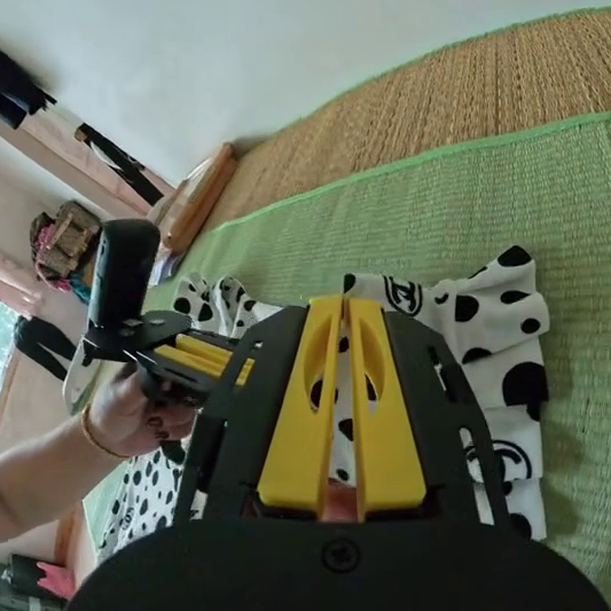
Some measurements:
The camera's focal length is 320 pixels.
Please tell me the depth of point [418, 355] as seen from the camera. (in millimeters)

Around 88mm

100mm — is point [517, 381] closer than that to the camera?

No

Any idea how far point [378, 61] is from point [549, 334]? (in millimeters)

Around 550mm

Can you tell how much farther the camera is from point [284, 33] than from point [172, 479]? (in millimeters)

Around 118mm

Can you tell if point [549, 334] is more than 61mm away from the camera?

Yes

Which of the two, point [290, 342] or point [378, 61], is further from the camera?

Point [378, 61]

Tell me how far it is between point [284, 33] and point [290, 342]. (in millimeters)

Around 647mm

